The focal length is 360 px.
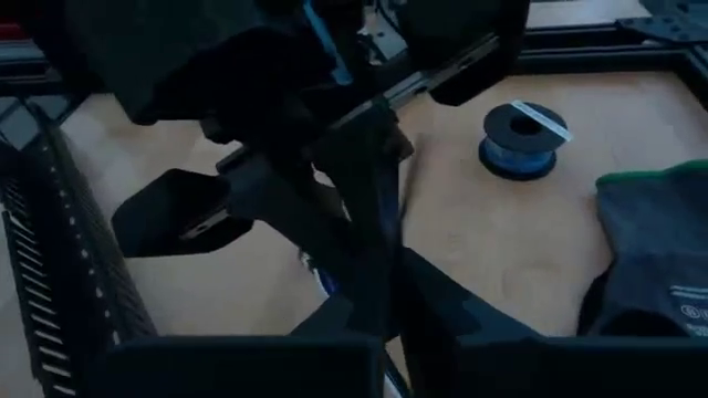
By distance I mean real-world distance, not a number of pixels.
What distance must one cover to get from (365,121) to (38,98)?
0.573m

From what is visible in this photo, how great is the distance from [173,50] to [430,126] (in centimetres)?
30.0

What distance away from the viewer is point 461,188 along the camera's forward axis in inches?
12.30

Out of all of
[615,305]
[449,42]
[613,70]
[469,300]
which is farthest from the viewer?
[613,70]

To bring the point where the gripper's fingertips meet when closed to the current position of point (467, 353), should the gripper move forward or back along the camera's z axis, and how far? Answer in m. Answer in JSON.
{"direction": "back", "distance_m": 0.058}

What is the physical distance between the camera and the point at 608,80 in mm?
385

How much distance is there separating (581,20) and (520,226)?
1.163 ft

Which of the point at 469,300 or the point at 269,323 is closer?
the point at 469,300

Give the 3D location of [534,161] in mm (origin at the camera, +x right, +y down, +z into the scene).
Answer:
(148, -33, 299)

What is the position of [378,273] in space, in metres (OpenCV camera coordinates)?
(0.005, 0.017, 0.086)

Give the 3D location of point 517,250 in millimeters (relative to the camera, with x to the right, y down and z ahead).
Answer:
(119, 37, 269)

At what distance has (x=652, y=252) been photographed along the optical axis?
23.3cm

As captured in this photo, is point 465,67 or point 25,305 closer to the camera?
point 465,67

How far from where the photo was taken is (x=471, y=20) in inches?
5.02

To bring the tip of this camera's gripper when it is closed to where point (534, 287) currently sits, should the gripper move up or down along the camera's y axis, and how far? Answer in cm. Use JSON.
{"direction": "down", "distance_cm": 4.3}

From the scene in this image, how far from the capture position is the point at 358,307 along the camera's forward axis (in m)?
0.068

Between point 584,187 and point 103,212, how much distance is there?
43.7 centimetres

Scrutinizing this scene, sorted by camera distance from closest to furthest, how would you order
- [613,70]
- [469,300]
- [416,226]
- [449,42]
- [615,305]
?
[469,300], [449,42], [615,305], [416,226], [613,70]

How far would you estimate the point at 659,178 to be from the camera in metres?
0.258

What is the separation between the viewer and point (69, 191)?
0.352 meters

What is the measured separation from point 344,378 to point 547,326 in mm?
242

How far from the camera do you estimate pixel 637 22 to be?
0.409 m

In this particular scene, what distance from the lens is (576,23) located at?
17.88 inches

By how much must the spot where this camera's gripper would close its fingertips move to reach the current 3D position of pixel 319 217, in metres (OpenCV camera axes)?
(-0.027, -0.012, 0.041)

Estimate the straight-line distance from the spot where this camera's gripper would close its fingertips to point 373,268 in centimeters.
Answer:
2.2

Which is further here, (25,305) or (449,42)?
(25,305)

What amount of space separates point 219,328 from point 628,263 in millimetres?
283
